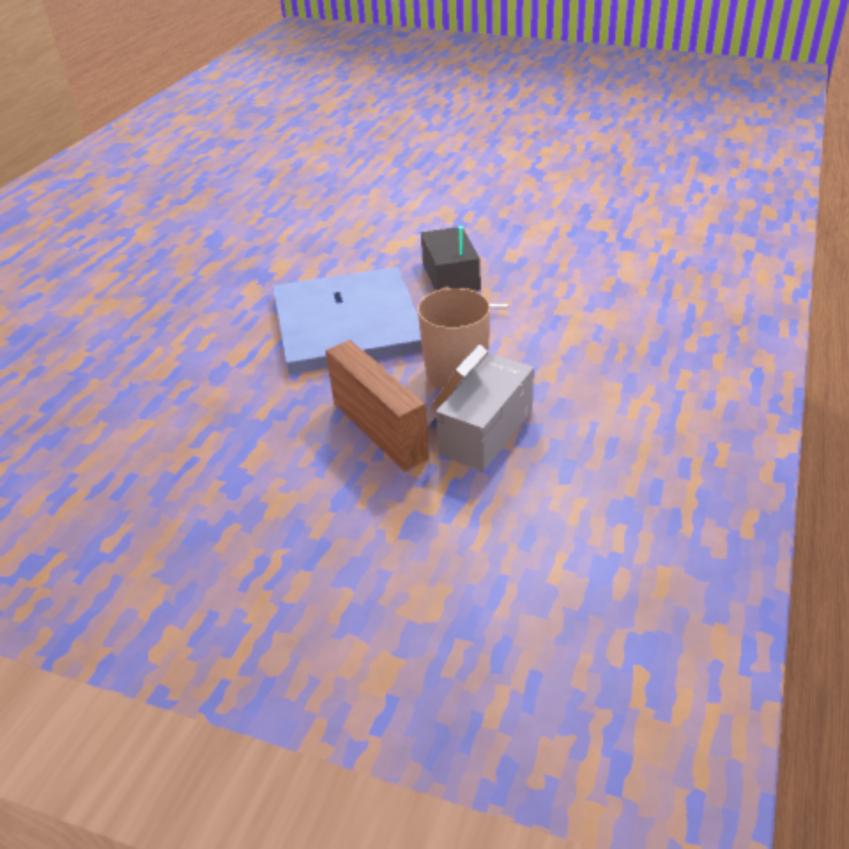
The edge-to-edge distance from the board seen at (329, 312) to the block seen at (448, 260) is 35mm.
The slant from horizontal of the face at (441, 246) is 1 degree.
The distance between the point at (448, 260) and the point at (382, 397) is 287mm.
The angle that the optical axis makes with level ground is 41 degrees.
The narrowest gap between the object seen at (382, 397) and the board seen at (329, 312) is 52mm.
